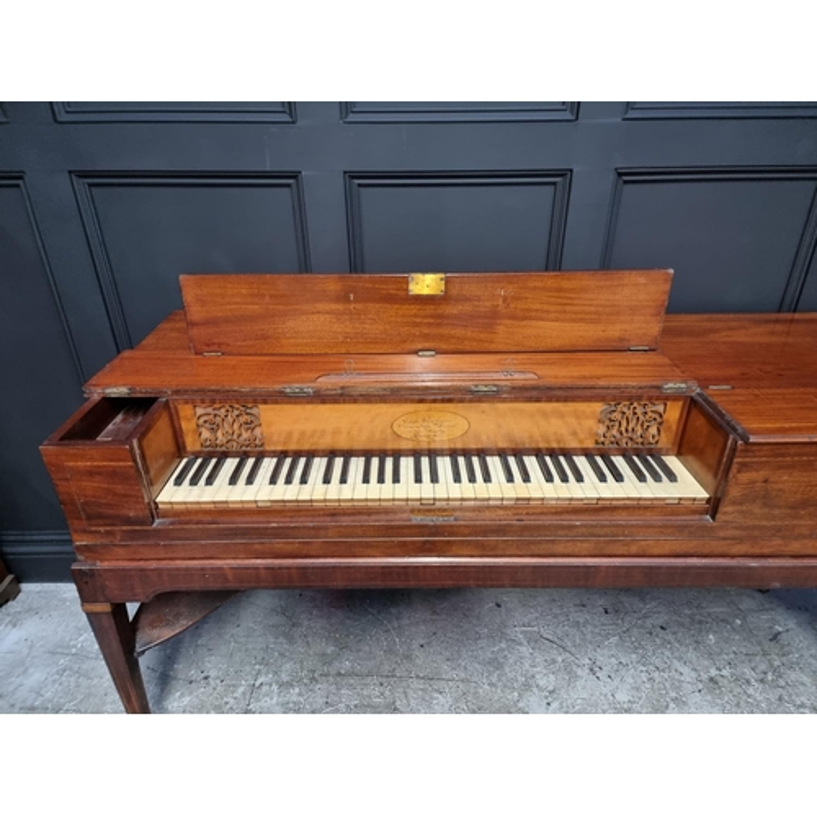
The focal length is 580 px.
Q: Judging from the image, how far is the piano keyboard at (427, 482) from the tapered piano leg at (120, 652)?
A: Around 28.2 inches, point to point.
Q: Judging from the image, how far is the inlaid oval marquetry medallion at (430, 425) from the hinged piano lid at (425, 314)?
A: Around 8.5 inches, point to point.
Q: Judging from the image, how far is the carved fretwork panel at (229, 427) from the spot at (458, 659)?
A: Around 32.8 inches, point to point.
